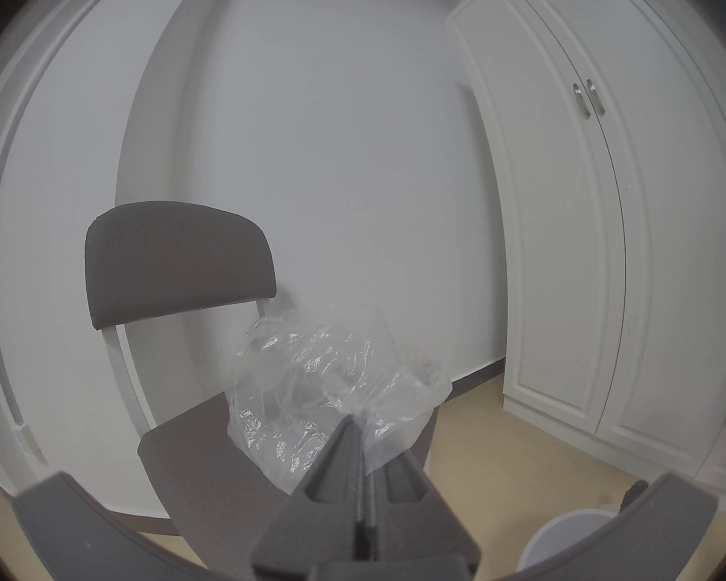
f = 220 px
Which is the closer of the two, point (497,356) or point (532,199)?
[A] point (497,356) [B] point (532,199)
-> [B]
Which is the closer of the two, point (541,391) or point (179,341)?
[A] point (179,341) [B] point (541,391)
-> [A]
Which is the closer of the two, point (182,370) or point (490,144)?
[A] point (490,144) [B] point (182,370)
-> [B]
Quick one: depth of point (413,216)?
[A] 78.7 centimetres [B] 45.6 centimetres
-> [A]
I'd like to know the distance between point (179,341) and point (541,391).
[A] 245.1 centimetres [B] 117.6 centimetres [C] 510.9 centimetres [D] 1065.0 centimetres
-> [B]
What is the true 3D distance from point (413,216) to point (182,370)?
[A] 90.9 centimetres [B] 194.7 centimetres [C] 133.0 centimetres
-> [A]
